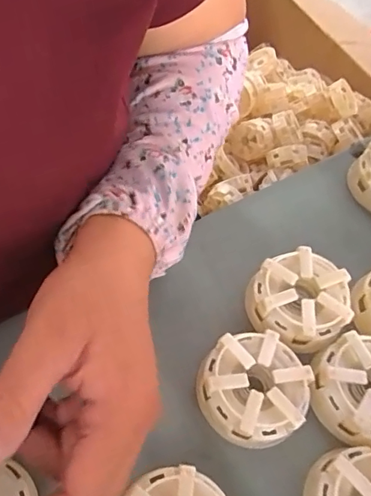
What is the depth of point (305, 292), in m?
0.306
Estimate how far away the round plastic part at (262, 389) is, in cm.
29.2
